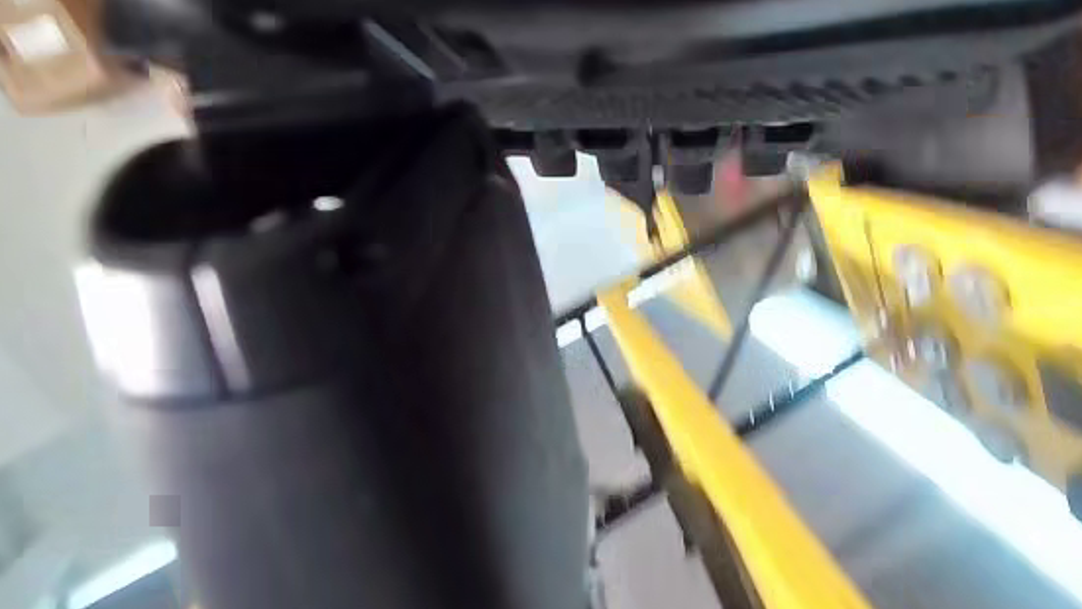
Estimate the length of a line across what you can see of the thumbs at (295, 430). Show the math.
True size ≈ 4.5 cm
Edges: (147, 463), (561, 371)
Apparent size = √((561 − 147)² + (463 − 371)²) = 424 px
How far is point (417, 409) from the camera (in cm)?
5.3
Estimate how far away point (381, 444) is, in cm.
5.1
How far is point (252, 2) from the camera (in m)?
0.052
